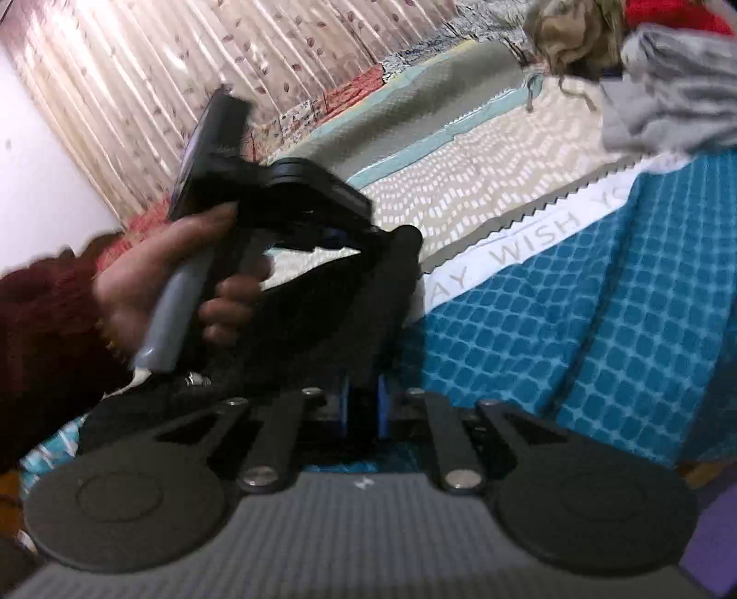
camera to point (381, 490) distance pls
5.6 centimeters

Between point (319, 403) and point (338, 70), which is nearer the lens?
point (319, 403)

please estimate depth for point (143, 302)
18.9 centimeters

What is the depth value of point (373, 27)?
96.1 centimeters

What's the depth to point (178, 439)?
6.9 centimeters

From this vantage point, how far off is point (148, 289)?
18.7 centimeters

